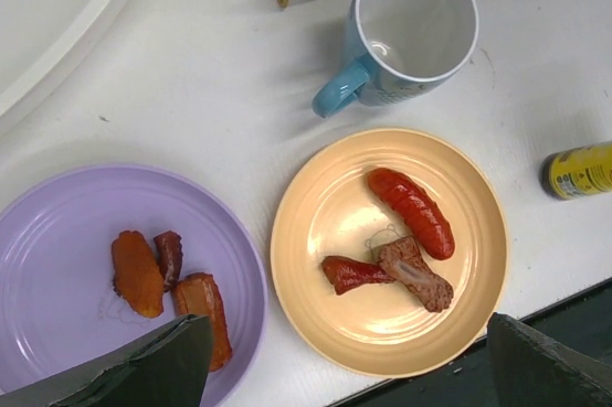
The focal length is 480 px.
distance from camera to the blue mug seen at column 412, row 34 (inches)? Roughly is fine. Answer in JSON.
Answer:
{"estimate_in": 14}
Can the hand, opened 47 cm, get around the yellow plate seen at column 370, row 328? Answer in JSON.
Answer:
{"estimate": true}
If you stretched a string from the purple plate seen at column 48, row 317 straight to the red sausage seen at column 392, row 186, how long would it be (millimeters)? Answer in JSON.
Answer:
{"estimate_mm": 272}
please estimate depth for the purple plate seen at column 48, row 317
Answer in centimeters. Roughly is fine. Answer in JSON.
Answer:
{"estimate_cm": 34}
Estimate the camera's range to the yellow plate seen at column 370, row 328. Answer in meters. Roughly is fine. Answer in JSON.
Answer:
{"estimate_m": 0.40}
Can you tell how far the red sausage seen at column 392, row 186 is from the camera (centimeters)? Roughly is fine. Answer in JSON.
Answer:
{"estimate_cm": 38}
